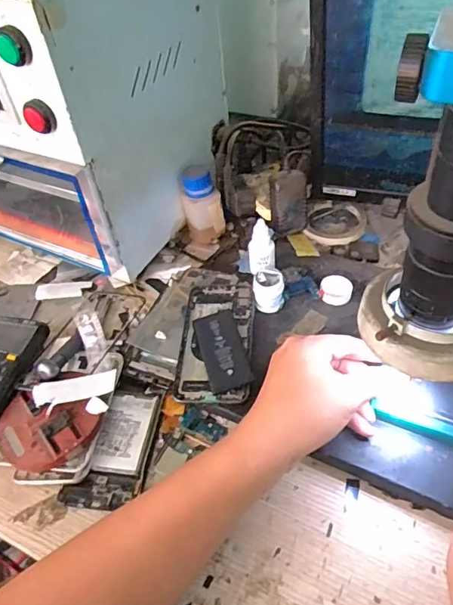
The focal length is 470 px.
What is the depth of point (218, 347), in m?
0.49
